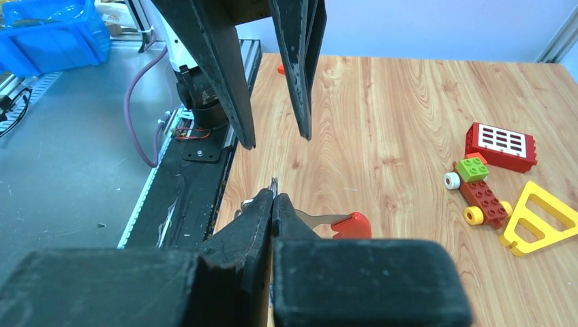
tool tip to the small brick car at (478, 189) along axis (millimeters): 175
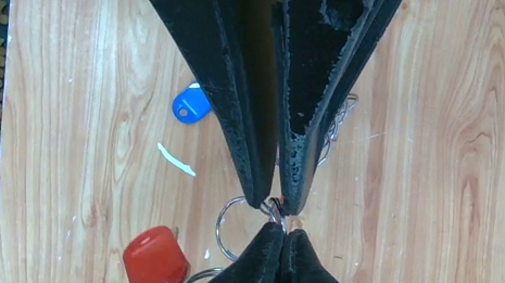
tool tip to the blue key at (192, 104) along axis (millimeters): 167
